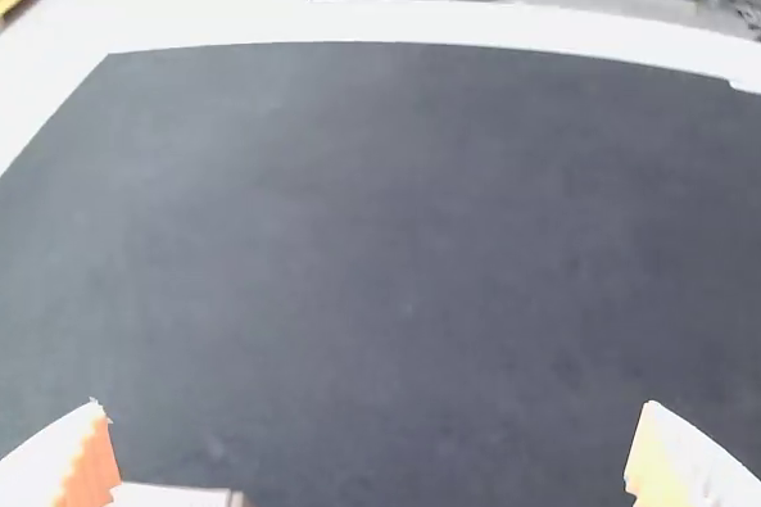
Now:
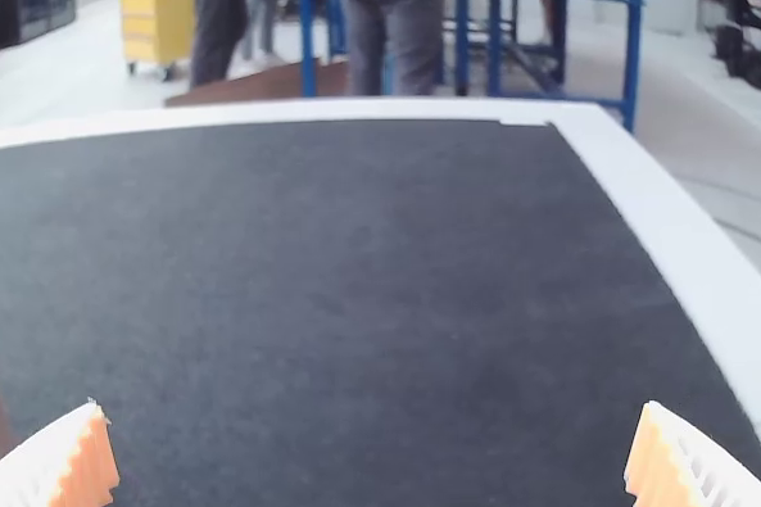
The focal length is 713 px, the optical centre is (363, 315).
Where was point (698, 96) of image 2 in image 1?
out of view
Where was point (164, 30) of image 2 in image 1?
out of view
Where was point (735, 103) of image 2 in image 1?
out of view
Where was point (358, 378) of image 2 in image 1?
[588, 479]
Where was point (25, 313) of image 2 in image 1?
[258, 338]
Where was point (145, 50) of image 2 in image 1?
out of view
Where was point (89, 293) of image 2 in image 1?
[327, 317]
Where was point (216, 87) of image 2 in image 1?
out of view
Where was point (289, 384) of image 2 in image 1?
[527, 480]
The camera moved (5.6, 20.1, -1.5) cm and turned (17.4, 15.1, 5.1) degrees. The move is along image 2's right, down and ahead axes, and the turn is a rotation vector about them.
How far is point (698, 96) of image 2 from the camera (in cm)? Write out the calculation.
In image 1: out of view, so can't triangulate
Estimated depth ≈ 469.7 cm
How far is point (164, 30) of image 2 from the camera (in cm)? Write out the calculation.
In image 1: out of view, so can't triangulate
Estimated depth ≈ 451.3 cm
